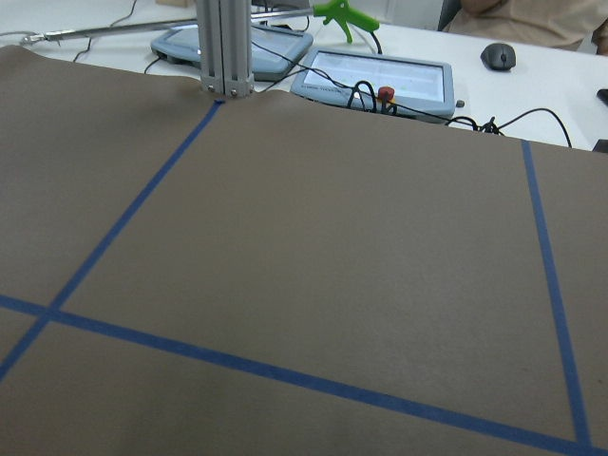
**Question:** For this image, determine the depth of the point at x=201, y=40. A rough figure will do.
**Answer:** 22 in.

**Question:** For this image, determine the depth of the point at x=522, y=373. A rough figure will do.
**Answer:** 13 in.

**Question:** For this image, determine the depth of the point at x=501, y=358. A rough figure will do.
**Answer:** 13 in.

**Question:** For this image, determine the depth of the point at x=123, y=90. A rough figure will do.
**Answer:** 24 in.

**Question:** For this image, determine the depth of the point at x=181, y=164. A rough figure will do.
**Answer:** 19 in.

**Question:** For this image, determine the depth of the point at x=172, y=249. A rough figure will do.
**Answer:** 15 in.

